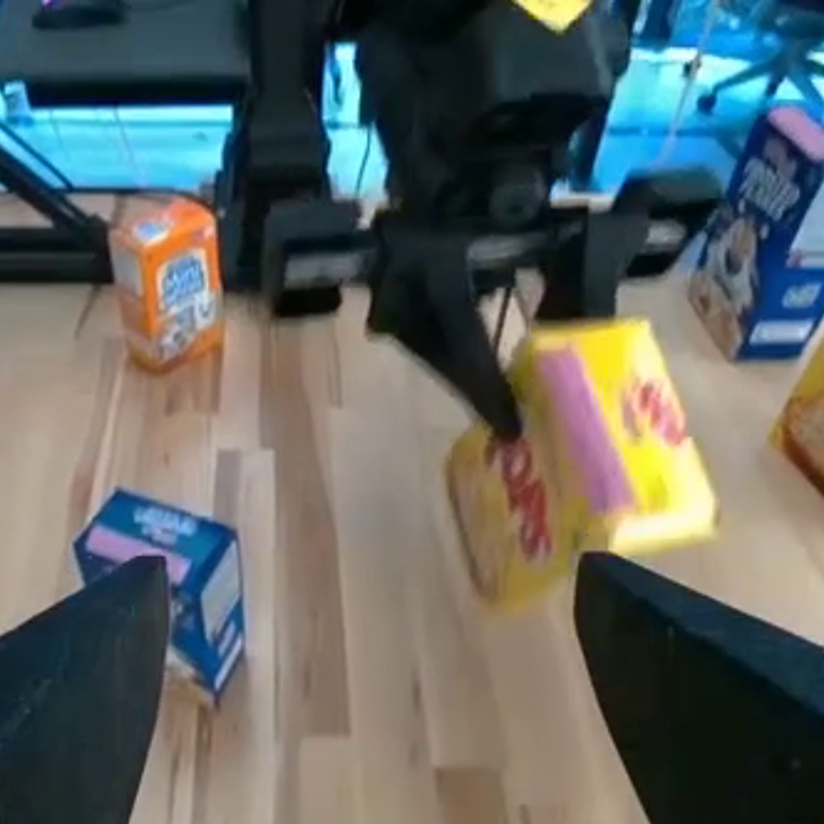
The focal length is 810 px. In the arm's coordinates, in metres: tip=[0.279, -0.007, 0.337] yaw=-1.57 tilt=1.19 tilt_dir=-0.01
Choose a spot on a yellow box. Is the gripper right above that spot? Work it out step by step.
Yellow box: pixel (596, 482)
Spot straight below the gripper: below the picture
Gap right in the picture ≈ 0.077 m
Gap up in the picture ≈ 0.100 m
Picture right, in the arm's axes = (cos(yaw), sin(yaw)) = (cos(-1.57), sin(-1.57)) = (0.001, -1.000)
Picture up, in the arm's axes = (-sin(yaw), cos(yaw)) = (1.000, 0.001)
Move = gap right × picture right + gap up × picture up = 0.077 × (0.001, -1.000) + 0.100 × (1.000, 0.001) = (0.100, -0.077) m
Goal = tip + move = (0.279, -0.007) + (0.100, -0.077) = (0.379, -0.084) m
Length of the move = √(0.100² + (-0.077)²) = 0.126 m
Lined up (within 0.02 m)? 0.126 ≥ 0.02, so no
